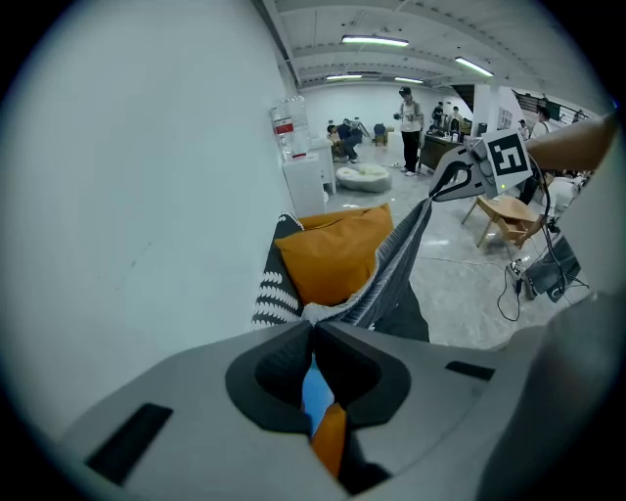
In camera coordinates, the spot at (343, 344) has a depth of 0.08 m.
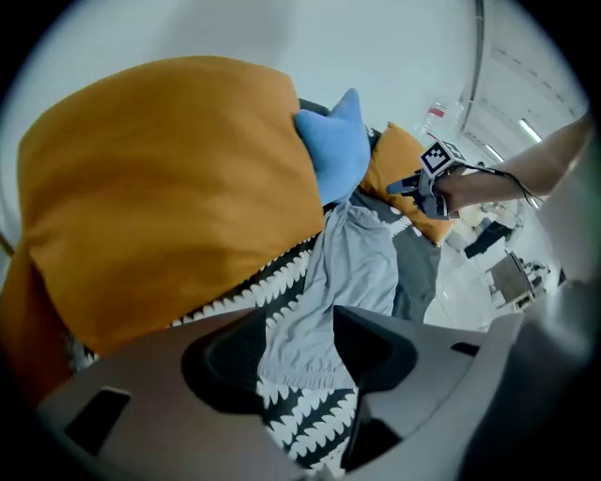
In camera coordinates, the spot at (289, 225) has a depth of 0.25 m.
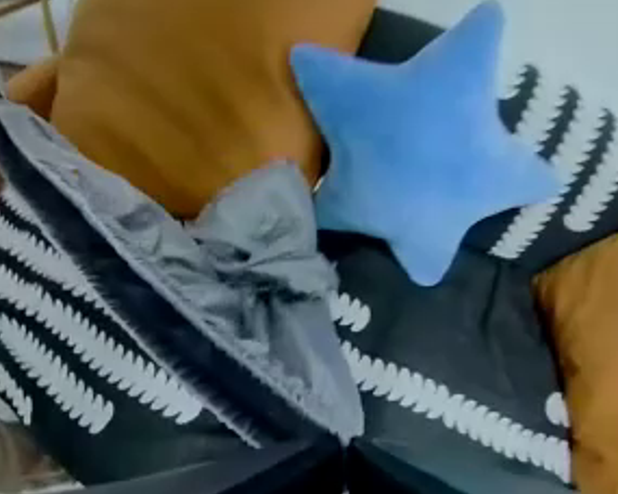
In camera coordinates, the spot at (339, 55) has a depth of 0.36 m.
